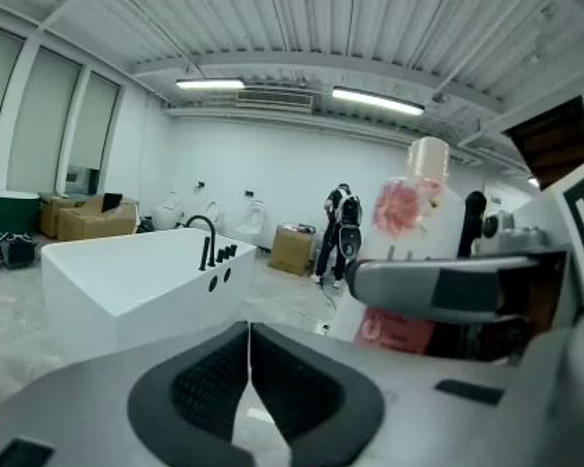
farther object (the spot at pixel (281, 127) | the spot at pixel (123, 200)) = spot at pixel (281, 127)
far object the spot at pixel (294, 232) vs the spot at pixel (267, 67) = spot at pixel (294, 232)
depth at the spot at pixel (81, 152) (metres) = 2.3
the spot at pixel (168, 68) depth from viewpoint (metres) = 2.3
